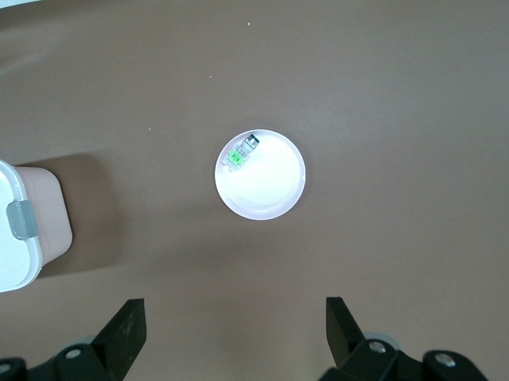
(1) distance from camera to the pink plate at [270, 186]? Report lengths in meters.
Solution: 0.644 meters
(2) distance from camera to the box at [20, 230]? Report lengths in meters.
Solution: 0.519 meters
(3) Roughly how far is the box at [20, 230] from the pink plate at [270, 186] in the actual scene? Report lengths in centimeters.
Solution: 45.6 centimeters
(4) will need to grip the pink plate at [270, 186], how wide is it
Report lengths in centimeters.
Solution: 18.5 centimeters
